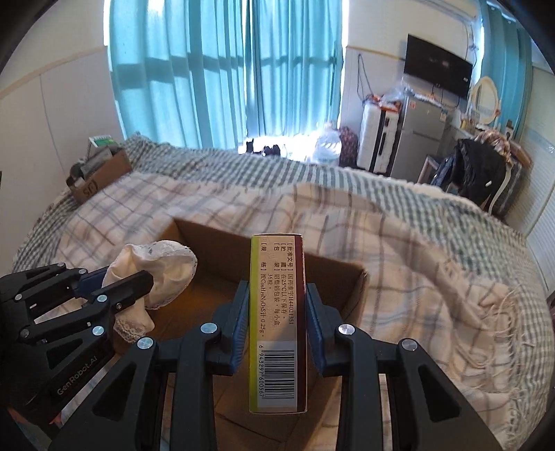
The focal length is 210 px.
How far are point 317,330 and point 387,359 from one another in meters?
0.030

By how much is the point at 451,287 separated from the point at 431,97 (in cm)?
212.0

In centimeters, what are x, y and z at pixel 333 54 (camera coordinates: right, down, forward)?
(55.0, -173.3, 148.0)

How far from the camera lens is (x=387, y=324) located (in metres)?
0.214

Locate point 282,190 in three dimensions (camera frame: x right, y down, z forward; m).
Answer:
(0.009, -0.078, 0.390)

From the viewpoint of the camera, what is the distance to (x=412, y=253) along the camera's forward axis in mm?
268

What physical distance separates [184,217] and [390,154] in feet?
5.899

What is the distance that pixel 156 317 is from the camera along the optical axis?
239 mm

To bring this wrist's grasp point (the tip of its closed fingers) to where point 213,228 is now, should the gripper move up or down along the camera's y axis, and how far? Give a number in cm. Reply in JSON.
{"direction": "up", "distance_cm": 4.2}

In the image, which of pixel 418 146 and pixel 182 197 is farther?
pixel 418 146

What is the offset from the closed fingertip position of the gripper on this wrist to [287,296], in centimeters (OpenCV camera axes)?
(0.4, -0.5, -2.5)

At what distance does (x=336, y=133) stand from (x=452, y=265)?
5.057 feet

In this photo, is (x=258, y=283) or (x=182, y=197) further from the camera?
(x=182, y=197)

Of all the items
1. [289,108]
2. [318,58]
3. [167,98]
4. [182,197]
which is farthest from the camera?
[289,108]

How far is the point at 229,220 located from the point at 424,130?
5.995ft

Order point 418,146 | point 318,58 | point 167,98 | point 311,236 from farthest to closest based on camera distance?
point 318,58
point 418,146
point 167,98
point 311,236

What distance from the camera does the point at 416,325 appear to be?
0.686 ft

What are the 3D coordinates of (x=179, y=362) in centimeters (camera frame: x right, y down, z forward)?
(-3.2, 4.2, 5.5)

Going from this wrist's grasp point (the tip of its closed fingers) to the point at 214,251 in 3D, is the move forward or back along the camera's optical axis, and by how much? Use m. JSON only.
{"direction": "forward", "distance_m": 0.117}

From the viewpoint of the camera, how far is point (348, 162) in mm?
1819

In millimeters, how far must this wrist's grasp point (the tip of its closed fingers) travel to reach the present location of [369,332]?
158

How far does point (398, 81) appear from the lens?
1.360 m

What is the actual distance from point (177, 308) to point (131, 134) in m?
0.991

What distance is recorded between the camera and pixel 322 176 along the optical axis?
18.32 inches

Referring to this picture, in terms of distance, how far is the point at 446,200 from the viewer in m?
0.408

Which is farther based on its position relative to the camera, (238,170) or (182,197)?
(238,170)

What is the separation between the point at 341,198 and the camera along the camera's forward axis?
366mm
